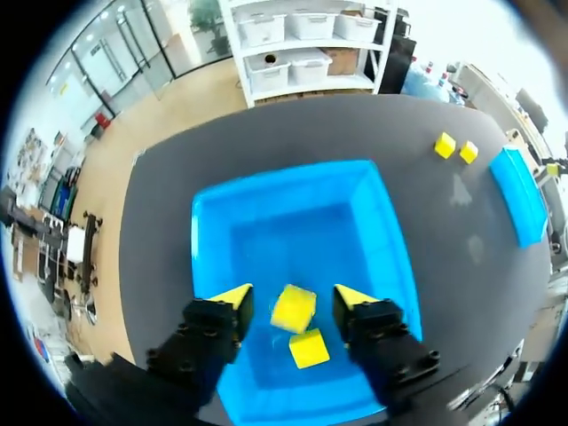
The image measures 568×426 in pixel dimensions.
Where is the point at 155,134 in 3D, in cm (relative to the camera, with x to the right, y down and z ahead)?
(-134.5, -81.0, 133.9)

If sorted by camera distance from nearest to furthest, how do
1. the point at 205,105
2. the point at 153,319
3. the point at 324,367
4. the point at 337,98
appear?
the point at 324,367
the point at 153,319
the point at 337,98
the point at 205,105

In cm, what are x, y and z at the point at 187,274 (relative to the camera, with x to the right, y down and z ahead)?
(-13.1, 7.2, 19.9)

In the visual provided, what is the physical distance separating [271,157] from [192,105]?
1.882m

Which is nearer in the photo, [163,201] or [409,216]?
[409,216]

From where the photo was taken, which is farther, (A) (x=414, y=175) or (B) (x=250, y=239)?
(A) (x=414, y=175)

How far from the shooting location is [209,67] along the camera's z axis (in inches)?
72.35

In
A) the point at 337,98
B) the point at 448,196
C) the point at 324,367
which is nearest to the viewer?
the point at 324,367

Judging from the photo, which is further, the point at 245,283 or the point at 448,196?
the point at 448,196

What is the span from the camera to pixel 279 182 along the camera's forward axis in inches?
6.21

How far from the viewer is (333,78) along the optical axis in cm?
122.5

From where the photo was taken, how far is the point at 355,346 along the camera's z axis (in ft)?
0.221

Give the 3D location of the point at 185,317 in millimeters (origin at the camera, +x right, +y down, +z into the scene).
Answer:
(-52, 49, 71)

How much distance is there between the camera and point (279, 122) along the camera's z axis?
0.277 meters

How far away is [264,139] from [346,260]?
0.205m

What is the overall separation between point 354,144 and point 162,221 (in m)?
0.306

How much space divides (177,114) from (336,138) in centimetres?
192.8

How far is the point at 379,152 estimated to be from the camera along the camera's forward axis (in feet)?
0.803

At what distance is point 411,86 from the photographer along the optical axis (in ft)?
3.885

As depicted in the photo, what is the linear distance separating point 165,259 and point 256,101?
1.481 m

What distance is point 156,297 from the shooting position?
18.8 cm

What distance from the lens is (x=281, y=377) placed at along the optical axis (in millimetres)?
149

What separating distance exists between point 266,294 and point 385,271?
121 millimetres
